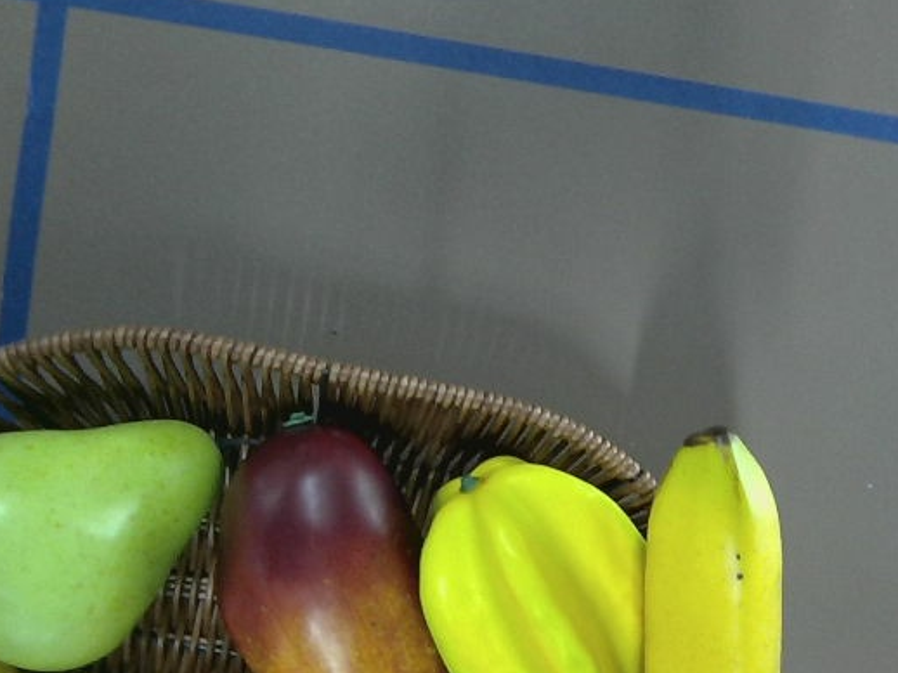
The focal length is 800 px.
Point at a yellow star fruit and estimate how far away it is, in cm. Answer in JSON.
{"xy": [531, 606], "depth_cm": 23.1}
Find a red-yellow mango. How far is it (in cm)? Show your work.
Pixel: (323, 606)
Edge pixels: (229, 634), (416, 589)
Span in the image = sqrt((416 - 229)^2 + (634 - 589)^2) = 192 px
Physical span ≈ 5.8 cm
Depth = focal length * physical span / span in the image = 800 * 5.8 / 192 = 24.2 cm
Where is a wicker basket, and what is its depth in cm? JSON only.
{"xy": [368, 408], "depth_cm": 26.1}
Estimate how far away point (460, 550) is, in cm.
23.2
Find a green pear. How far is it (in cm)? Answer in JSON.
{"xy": [56, 535], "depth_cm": 22.1}
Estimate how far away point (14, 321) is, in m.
0.285
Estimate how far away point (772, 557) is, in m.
0.220
